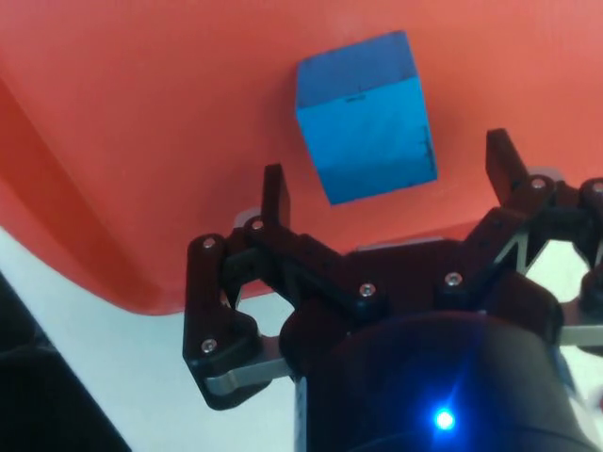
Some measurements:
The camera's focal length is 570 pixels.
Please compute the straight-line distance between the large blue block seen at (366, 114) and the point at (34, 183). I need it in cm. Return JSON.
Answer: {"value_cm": 18.0}
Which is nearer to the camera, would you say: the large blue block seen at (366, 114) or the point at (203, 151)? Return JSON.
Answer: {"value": "large blue block seen at (366, 114)"}
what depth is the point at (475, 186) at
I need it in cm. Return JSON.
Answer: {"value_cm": 31.1}
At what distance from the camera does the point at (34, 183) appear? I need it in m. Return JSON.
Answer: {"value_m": 0.298}
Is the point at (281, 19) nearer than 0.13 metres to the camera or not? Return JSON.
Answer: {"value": false}
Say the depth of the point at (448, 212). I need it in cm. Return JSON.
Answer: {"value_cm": 32.2}
